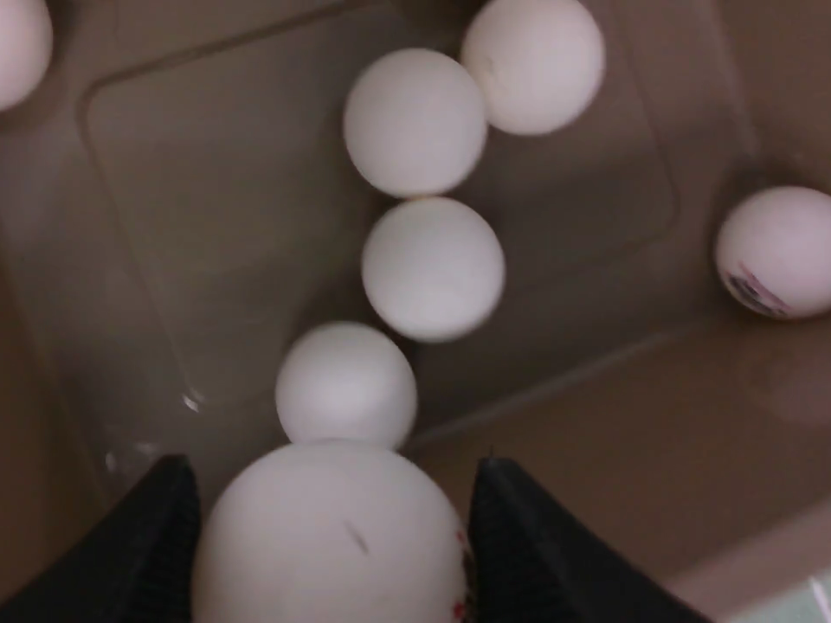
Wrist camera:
### How wide is the ball seen at (413, 122), for grasping purposes? Reply in plain English.
Measured across, the ball seen at (413, 122) comes to 1.5 inches.

### How much distance separates the camera from the ball seen at (413, 122)? Reply in plain English.
Measured from the camera, the ball seen at (413, 122) is 8.0 inches away.

